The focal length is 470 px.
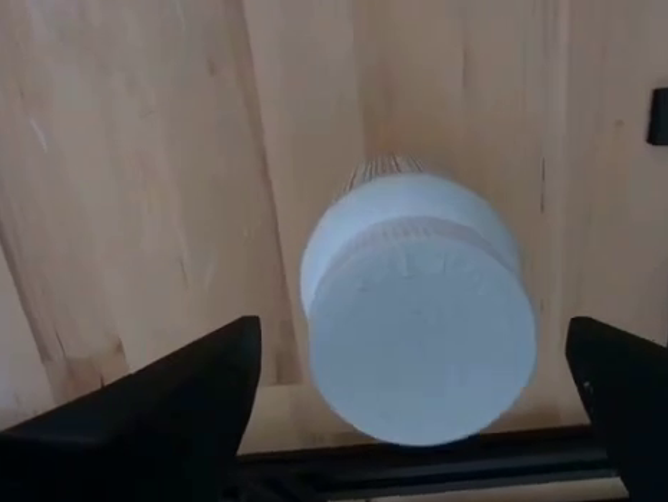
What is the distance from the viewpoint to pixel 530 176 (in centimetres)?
21.5

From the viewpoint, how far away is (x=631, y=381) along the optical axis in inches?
3.07

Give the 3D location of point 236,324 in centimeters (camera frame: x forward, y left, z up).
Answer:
(10.1, 2.0, -1.6)

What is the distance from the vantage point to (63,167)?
9.17 inches

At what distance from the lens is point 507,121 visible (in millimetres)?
208

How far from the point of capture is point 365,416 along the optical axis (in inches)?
4.11

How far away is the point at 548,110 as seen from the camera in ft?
0.67

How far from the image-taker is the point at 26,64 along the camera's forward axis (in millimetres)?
221

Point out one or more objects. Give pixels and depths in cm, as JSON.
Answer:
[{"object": "white-capped white bottle", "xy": [418, 327], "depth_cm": 9.7}]

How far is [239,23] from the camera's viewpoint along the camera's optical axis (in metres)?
0.21

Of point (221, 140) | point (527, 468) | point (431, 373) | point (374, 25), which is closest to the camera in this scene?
point (431, 373)

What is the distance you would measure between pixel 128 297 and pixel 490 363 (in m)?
0.21

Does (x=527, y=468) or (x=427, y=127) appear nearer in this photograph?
(x=427, y=127)

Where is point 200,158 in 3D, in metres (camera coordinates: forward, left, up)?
(0.226, 0.062, 0.043)

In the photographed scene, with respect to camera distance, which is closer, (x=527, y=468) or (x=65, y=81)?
(x=65, y=81)

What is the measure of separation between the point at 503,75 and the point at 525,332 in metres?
0.15

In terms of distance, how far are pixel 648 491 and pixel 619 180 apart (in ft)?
0.58

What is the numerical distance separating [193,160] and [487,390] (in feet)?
0.58
